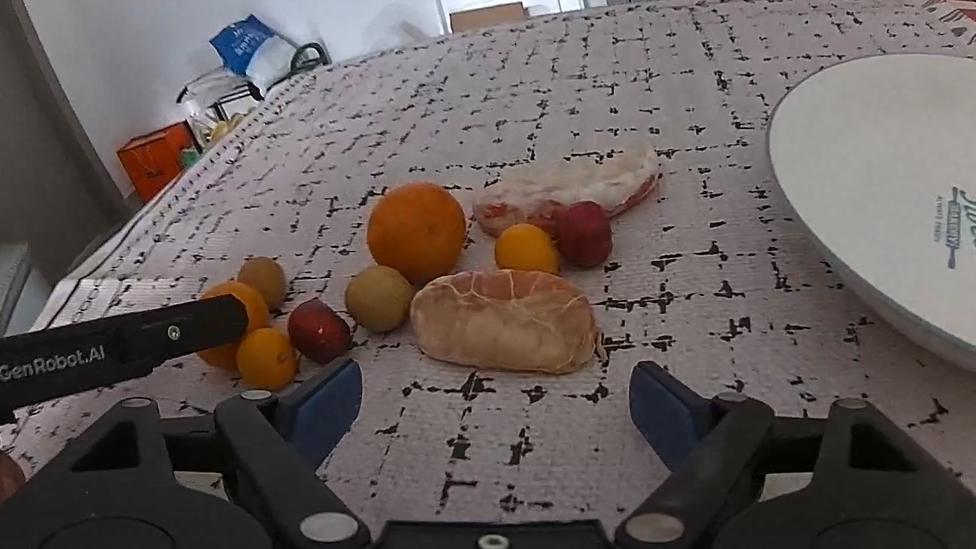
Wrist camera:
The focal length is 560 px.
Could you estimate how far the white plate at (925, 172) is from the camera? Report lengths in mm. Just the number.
189
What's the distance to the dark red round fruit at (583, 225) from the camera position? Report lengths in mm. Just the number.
207
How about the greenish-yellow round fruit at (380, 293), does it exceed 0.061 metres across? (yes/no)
No
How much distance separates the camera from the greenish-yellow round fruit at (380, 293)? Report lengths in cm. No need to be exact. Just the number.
21
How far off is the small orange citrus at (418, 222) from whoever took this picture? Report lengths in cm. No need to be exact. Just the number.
22
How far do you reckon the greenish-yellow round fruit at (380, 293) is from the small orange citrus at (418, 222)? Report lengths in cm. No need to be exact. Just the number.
3
